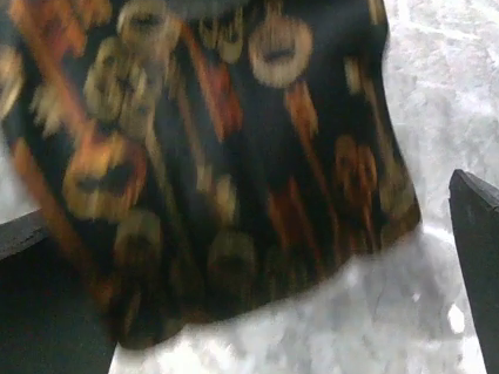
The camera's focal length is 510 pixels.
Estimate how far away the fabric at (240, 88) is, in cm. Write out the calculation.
Physical size ≈ 5.7 cm
Opposite edges: (7, 134), (380, 62)
Size in pixels = √((380 − 7)² + (134 − 62)²) = 380 px
Distance = focal length × physical size ÷ size in pixels = 510 × 5.7 ÷ 380 = 7.7 cm
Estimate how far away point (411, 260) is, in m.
0.182
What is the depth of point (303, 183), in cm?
8.6
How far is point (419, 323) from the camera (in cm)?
17.7
